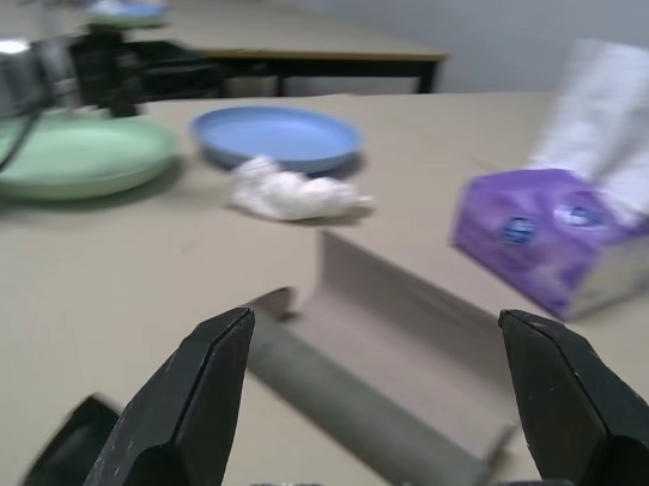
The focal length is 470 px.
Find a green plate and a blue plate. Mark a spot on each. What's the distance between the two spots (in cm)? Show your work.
Green plate: pixel (74, 157), depth: about 46.1 cm
Blue plate: pixel (308, 141), depth: about 57.3 cm
Difference across the image: about 23.0 cm
Depth difference = 57.3 - 46.1 = 11.2 cm
Total distance = sqrt(difference across the image^2 + depth difference^2) = sqrt(23.0^2 + 11.2^2) = 25.6 cm
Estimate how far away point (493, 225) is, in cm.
35.9
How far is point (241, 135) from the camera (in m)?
0.557
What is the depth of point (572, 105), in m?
0.353
